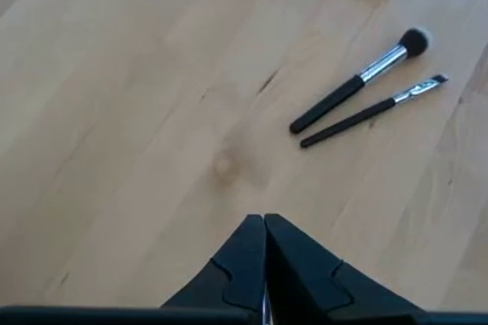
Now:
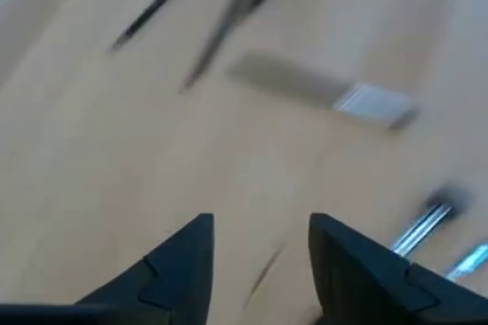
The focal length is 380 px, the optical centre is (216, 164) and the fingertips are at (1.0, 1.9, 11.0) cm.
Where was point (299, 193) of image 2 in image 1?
[299, 33]
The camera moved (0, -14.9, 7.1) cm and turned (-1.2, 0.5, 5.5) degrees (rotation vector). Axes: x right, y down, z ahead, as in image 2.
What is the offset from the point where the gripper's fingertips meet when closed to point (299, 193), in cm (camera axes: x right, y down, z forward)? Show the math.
Same point in image 1: (299, 33)
Lens distortion: small
Without the rotation = (299, 33) rotated by (1.2, -0.5, -5.5) degrees = (283, 17)
Parallax in y = 17 − 193 = -176 px
Pixels from centre = 17 − 164 = -147 px
Depth = (focal length × move down − pixels from centre × move ahead) / parallax = (380 × (-14.9) − (-147) × 7.1) / (-176) = (-5662 − (-1043.7)) / (-176) = -4618.3 / (-176) = 26.2 cm
Right of the camera = (x − centre x) × depth / focal length = (299 − 216) × 26.2 / 380 = 5.7 cm
Down from the camera = (y − centre y) × depth / focal length = (193 − 164) × 26.2 / 380 = 2.0 cm
Offset = (right, down, depth) − fingertips = (5.7, 2.0, 26.2) − (1.0, 1.9, 11.0) = (4.7, 0.1, 15.2) cm
Between the fingers? no
